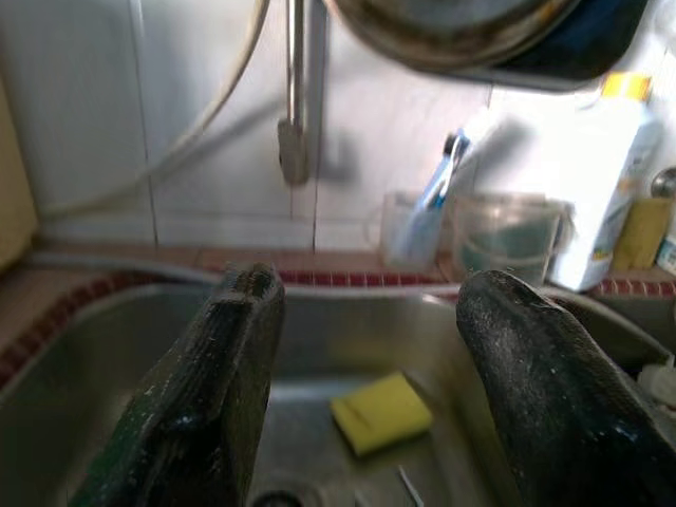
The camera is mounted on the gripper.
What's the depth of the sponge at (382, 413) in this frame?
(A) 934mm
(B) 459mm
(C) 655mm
B
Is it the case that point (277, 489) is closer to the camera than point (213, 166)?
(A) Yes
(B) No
A
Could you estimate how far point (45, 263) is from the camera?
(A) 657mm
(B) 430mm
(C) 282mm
B
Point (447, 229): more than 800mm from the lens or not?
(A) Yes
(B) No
B
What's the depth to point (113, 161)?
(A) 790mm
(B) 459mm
B
